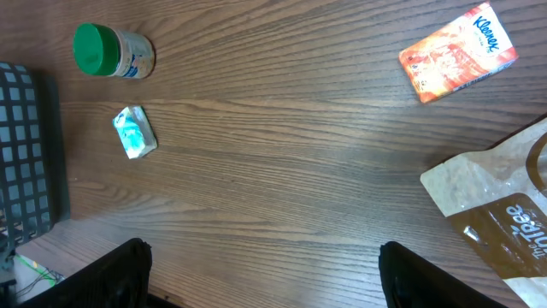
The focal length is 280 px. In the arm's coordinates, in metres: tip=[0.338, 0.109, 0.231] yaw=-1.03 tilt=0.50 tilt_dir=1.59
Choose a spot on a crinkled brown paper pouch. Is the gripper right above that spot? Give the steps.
Crinkled brown paper pouch: at (504, 205)
Where the gripper would land: (365, 149)
Error right in the picture ≈ 0.116 m
Error up in the picture ≈ -0.029 m
Picture right, in the arm's axes = (cos(yaw), sin(yaw)) = (cos(-1.03), sin(-1.03)) = (0.515, -0.857)
Picture up, in the arm's axes = (-sin(yaw), cos(yaw)) = (0.857, 0.515)
Move = error right · picture right + error up · picture up = 0.116 · (0.515, -0.857) + (-0.029) · (0.857, 0.515) = (0.035, -0.114) m
New position = tip + move = (0.338, 0.109) + (0.035, -0.114) = (0.373, -0.005) m
Length of the move = √(0.035² + (-0.114)²) = 0.119 m
Lined up (within 0.02 m)? 0.119 ≥ 0.02, so no
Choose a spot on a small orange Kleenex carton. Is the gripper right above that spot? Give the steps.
Small orange Kleenex carton: at (459, 52)
Where the gripper would land: (365, 149)
Error right in the picture ≈ 0.075 m
Error up in the picture ≈ 0.092 m
Picture right, in the arm's axes = (cos(yaw), sin(yaw)) = (cos(-1.03), sin(-1.03)) = (0.515, -0.857)
Picture up, in the arm's axes = (-sin(yaw), cos(yaw)) = (0.857, 0.515)
Move = error right · picture right + error up · picture up = 0.075 · (0.515, -0.857) + 0.092 · (0.857, 0.515) = (0.117, -0.017) m
New position = tip + move = (0.338, 0.109) + (0.117, -0.017) = (0.455, 0.092) m
Length of the move = √(0.117² + (-0.017)²) = 0.118 m
Lined up (within 0.02 m)? 0.118 ≥ 0.02, so no
